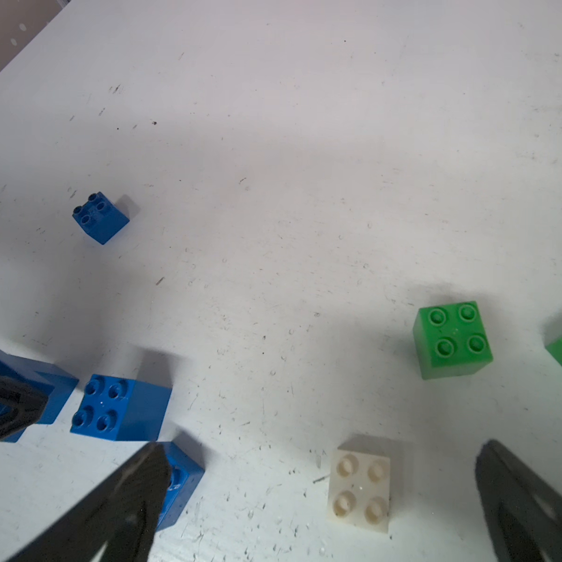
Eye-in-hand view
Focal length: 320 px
Operator: Please estimate how far the white cube seen at (361, 484) lies ahead of the gripper tips along its pointing axis.
Robot: About 40 millimetres
Operator: Exercise: find the lateral displacement from the fingertips to the white cube seen at (361, 484).
Robot: Right by 19 millimetres
